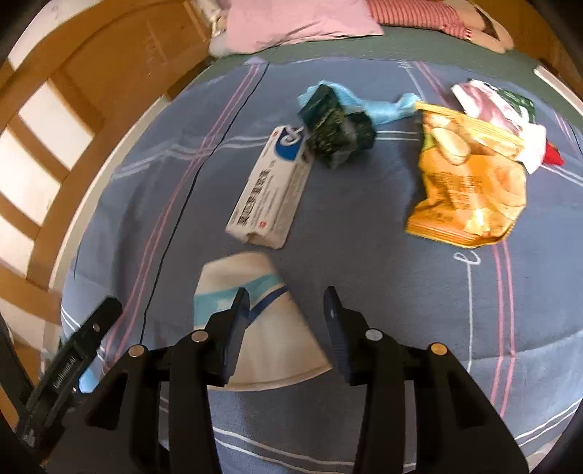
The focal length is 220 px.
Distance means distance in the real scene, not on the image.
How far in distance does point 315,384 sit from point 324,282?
74 millimetres

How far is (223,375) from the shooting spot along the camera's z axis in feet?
0.206

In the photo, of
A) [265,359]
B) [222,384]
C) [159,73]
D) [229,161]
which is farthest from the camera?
[159,73]

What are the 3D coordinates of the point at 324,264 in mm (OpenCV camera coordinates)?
(27, 20, 165)

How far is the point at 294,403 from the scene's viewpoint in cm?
12.2

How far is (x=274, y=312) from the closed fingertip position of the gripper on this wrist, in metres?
0.013

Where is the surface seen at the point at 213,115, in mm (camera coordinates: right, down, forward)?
(-131, -210, 333)

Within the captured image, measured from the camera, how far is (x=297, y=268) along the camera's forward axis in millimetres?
170

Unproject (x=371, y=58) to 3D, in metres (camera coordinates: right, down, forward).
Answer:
(0.169, -0.364, 0.325)

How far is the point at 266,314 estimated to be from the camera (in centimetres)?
12.8

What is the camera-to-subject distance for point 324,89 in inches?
6.56

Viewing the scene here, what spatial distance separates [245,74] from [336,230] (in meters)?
0.416

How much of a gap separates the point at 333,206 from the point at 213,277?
11.1 centimetres

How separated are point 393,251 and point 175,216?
22.9cm

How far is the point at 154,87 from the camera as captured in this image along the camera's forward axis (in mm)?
464

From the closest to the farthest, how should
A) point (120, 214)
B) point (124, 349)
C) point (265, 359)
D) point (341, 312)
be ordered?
point (341, 312), point (265, 359), point (124, 349), point (120, 214)

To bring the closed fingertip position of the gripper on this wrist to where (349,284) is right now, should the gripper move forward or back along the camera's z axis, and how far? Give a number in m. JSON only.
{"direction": "forward", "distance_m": 0.023}

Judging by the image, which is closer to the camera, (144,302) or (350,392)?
(350,392)

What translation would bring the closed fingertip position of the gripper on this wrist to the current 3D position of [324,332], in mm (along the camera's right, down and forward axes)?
(23, 28, 12)

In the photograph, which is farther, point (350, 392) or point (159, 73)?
point (159, 73)

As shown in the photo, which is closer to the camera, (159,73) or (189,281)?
(189,281)

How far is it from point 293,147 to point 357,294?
145mm

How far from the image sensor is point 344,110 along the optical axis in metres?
0.167

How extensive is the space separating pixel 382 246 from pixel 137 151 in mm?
497

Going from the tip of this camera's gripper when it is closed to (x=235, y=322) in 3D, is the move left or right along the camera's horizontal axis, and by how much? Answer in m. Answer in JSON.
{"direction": "left", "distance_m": 0.024}

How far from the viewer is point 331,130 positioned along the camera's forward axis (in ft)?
0.575

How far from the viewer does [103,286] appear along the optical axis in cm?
22.6
